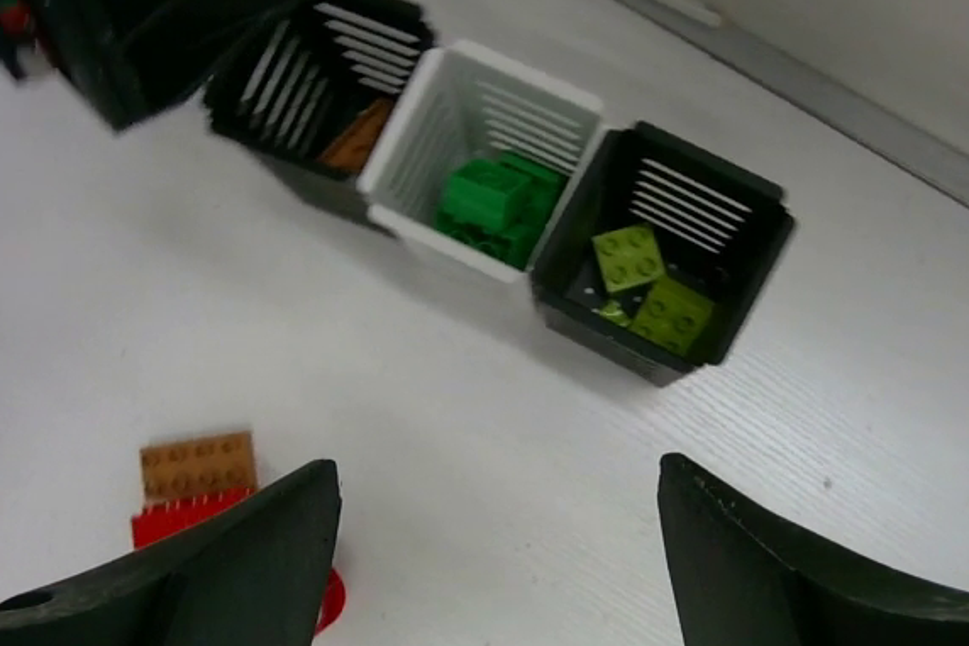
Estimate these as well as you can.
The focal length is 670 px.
What about the white container at (471, 104), within 58 cm of the jaw tips?
=> Yep.
I'm aiming for the black bin at (719, 219): left or right from here? Answer in a sentence.
=> To bring the tool in line with the black bin at (719, 219), nudge it right.
What's the approach-axis offset to the green brick at (629, 256) from the fingertips? A rough figure will do. Answer in a sentence.
=> The forward offset of the green brick at (629, 256) from the gripper's fingertips along the approach axis is 20 cm.
Would the gripper still be short of the black bin at (719, 219) after advancing 10 cm in the direction it points?
=> Yep.
